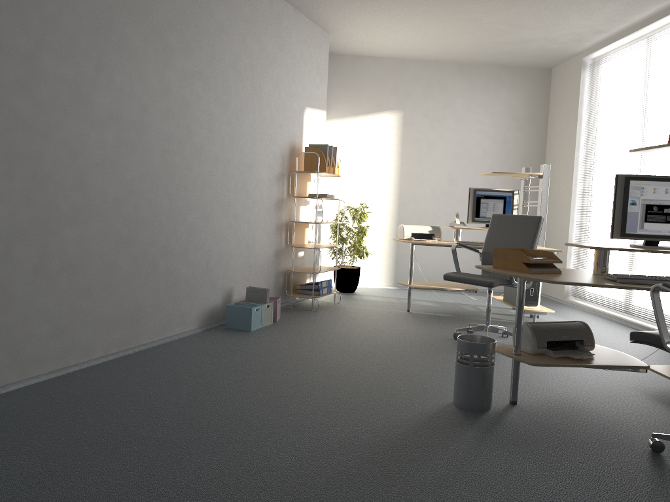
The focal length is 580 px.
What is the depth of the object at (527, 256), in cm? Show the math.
Opposite edges: (493, 256), (561, 260)
Physical span ≈ 38.9 cm
Span in the image = √((561 − 493)² + (260 − 256)²) = 68 px
Depth = focal length × physical span ÷ span in the image = 580 × 38.9 ÷ 68 = 331.8 cm
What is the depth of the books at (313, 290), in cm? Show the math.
Opposite edges: (299, 289), (332, 291)
Physical span ≈ 34.9 cm
Span in the image = √((332 − 299)² + (291 − 289)²) = 33 px
Depth = focal length × physical span ÷ span in the image = 580 × 34.9 ÷ 33 = 613.4 cm
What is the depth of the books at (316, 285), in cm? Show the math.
Opposite edges: (298, 288), (331, 283)
Physical span ≈ 35.4 cm
Span in the image = √((331 − 298)² + (288 − 283)²) = 33 px
Depth = focal length × physical span ÷ span in the image = 580 × 35.4 ÷ 33 = 622.2 cm
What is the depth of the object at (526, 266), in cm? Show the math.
Opposite edges: (492, 264), (560, 269)
Physical span ≈ 38.7 cm
Span in the image = √((560 − 492)² + (269 − 264)²) = 68 px
Depth = focal length × physical span ÷ span in the image = 580 × 38.7 ÷ 68 = 330.1 cm
